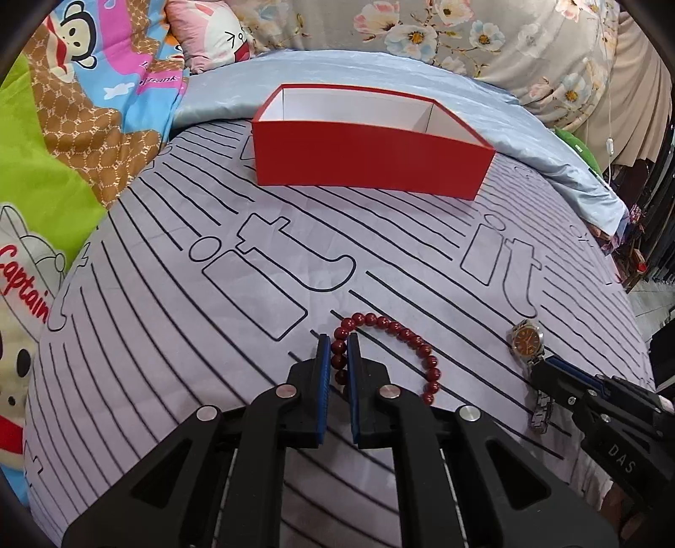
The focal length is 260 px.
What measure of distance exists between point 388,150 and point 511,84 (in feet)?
3.99

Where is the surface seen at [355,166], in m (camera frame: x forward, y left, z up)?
(0.220, -0.016, 0.097)

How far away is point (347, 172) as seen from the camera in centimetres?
22.4

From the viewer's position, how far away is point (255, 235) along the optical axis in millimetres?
189

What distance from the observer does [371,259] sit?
184 millimetres

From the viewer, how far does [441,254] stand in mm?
194

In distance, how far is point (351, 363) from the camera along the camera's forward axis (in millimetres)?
96

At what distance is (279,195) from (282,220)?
1.36 inches

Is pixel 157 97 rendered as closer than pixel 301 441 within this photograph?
No

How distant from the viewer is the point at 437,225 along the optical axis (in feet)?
0.71

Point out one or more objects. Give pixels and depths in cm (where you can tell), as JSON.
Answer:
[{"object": "dark red bead bracelet", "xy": [404, 334]}, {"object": "watch", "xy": [525, 339], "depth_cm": 13.9}, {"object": "red open box", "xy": [367, 155], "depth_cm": 21.0}, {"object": "pink pillow", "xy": [207, 33]}, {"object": "grey sheet", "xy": [168, 337], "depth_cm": 13.2}, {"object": "pale blue quilt", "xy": [484, 97], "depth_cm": 71.5}]

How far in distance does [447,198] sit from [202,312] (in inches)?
9.67

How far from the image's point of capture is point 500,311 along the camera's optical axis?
0.17 m

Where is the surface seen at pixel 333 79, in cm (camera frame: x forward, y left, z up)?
(43.4, 0.9, 40.8)

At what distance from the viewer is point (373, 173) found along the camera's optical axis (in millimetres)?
226

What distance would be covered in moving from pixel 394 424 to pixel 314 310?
0.315 ft

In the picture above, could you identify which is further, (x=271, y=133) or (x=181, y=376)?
(x=271, y=133)

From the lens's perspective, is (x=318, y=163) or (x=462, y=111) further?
(x=462, y=111)
